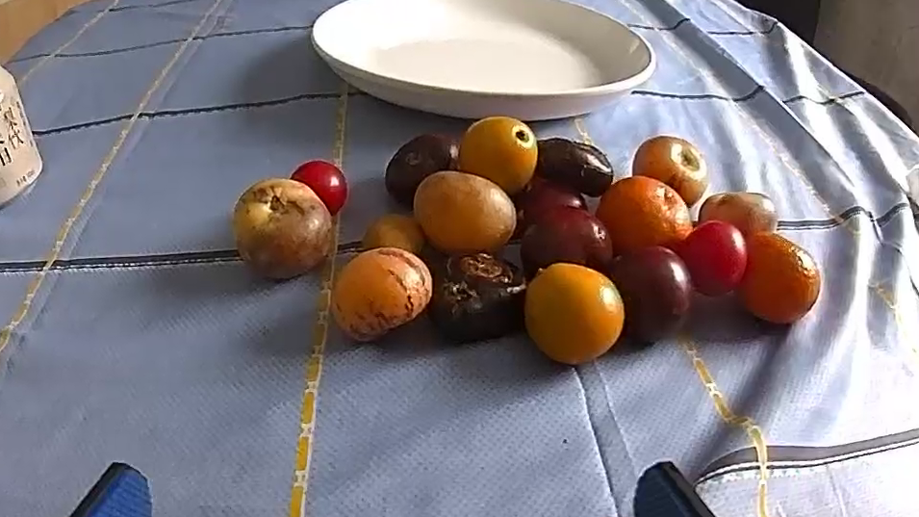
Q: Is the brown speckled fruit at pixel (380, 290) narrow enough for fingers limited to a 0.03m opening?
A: nope
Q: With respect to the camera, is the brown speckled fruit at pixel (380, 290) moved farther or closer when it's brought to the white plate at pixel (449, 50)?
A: farther
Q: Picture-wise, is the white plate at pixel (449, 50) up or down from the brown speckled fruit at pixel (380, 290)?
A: up
